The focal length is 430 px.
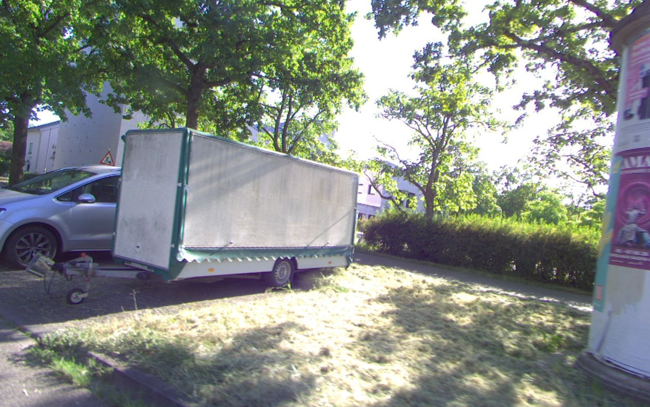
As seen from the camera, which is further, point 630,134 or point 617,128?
point 617,128

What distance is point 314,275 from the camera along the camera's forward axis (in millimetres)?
8491

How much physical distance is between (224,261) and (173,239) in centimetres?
90

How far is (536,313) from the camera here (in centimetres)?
780

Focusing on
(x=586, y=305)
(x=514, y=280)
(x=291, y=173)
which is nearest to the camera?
(x=291, y=173)

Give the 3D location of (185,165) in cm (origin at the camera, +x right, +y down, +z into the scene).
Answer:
(-182, -48, 568)

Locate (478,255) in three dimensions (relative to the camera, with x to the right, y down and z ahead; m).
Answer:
(5.67, 1.85, 15.35)

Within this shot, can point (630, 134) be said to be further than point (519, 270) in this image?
No

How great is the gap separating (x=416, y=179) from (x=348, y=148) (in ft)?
12.8

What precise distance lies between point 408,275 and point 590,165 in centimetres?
734

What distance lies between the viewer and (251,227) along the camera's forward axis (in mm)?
6709

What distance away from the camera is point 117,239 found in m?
6.44

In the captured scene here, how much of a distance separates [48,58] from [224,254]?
13681 mm

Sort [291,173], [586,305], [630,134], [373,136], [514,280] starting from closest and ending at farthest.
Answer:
[630,134], [291,173], [586,305], [514,280], [373,136]

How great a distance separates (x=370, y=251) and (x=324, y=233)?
10.2m

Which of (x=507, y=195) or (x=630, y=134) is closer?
(x=630, y=134)

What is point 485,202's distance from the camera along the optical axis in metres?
52.5

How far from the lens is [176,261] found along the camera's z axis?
18.4 feet

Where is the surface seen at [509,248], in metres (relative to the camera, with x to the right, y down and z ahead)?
(6.54, 1.54, 14.72)

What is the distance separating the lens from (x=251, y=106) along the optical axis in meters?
18.1

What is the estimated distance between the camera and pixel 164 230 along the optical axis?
227 inches

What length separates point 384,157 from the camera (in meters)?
19.6

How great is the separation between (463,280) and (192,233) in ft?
30.5
